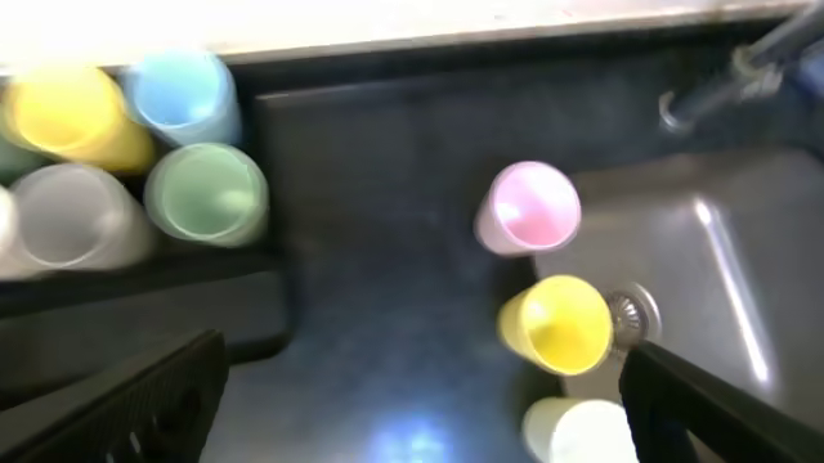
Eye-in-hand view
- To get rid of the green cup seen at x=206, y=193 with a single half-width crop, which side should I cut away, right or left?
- Left
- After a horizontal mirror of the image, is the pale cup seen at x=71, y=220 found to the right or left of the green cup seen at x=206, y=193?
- Right
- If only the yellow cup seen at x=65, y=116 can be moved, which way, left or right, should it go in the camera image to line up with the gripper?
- Right
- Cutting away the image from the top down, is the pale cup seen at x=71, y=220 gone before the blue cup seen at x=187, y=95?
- No
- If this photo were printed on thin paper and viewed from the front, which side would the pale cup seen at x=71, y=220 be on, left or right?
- Left
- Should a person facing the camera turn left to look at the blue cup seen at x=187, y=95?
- No
